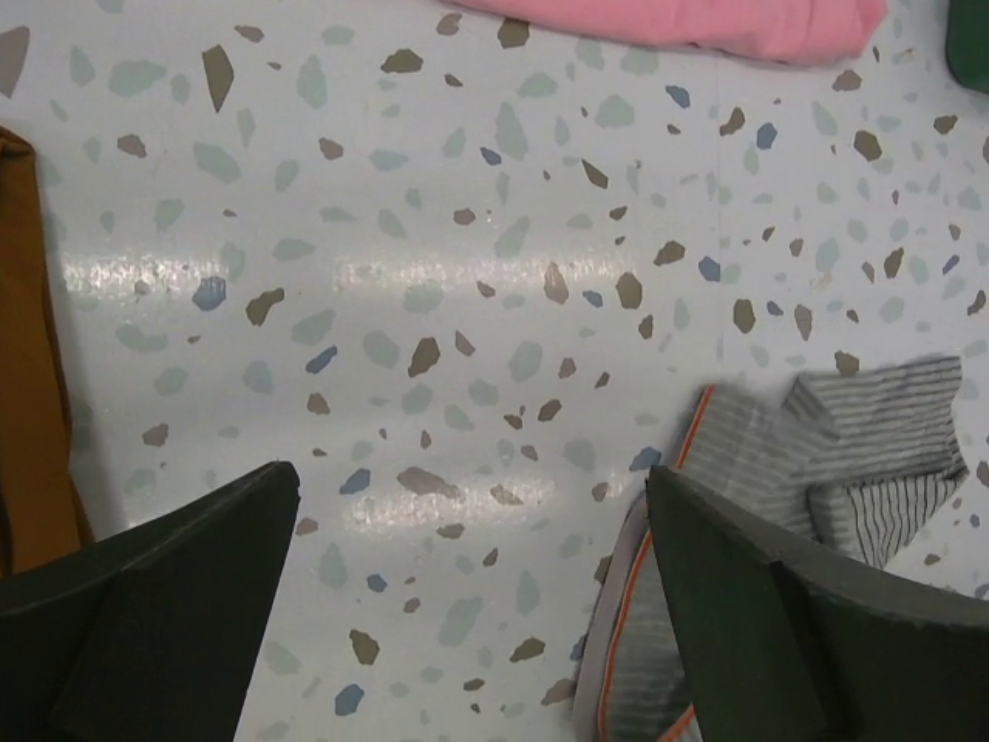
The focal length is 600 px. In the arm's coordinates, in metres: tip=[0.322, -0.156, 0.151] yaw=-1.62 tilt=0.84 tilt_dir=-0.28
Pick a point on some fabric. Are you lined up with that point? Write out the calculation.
Fabric: pixel (798, 31)
Spot straight below the gripper: (406, 419)
Gap right in the picture: about 0.197 m
Gap up in the picture: about 0.199 m
Picture right, in the arm's axes = (cos(yaw), sin(yaw)) = (cos(-1.62), sin(-1.62)) = (-0.049, -0.999)
Picture up, in the arm's axes = (-sin(yaw), cos(yaw)) = (0.999, -0.049)
Move = gap right * picture right + gap up * picture up = 0.197 * (-0.049, -0.999) + 0.199 * (0.999, -0.049) = (0.189, -0.207) m
Goal = tip + move = (0.322, -0.156) + (0.189, -0.207) = (0.511, -0.363) m
Distance to move = sqrt(0.189^2 + (-0.207)^2) = 0.280 m
Lined up (within 0.02 m)? 0.280 >= 0.02, so no
